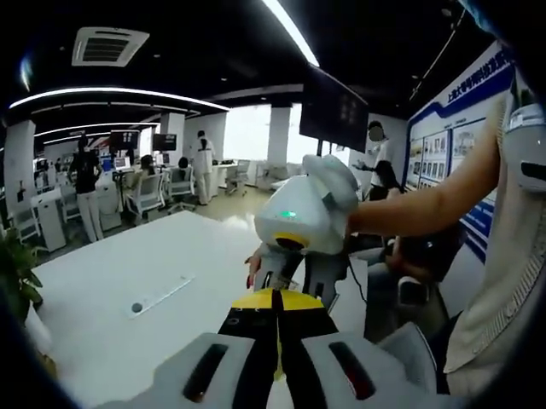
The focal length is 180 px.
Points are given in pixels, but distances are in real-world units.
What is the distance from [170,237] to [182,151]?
652.4 cm

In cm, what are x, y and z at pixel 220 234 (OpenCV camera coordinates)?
(-29.5, 15.6, 90.3)

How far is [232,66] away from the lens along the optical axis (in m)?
2.686

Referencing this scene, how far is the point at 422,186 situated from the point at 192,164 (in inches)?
168.99

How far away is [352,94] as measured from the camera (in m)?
0.819

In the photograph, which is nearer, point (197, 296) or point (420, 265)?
point (197, 296)

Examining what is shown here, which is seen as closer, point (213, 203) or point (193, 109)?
point (213, 203)

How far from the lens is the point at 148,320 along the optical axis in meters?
0.328

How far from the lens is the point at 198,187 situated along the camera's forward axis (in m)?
3.375

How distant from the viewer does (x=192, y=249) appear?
73.6 centimetres

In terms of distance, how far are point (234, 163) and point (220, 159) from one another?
99.4 centimetres

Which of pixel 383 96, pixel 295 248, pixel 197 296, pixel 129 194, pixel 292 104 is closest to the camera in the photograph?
pixel 295 248

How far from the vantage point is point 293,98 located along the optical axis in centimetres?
428.4

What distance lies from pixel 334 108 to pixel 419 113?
3.516m

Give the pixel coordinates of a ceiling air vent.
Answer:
(111, 45)

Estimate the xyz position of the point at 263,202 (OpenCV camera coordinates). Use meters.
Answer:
(-0.317, -0.060, 4.153)

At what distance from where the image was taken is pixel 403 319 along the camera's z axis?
2.579 ft

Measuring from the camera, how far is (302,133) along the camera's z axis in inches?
27.85
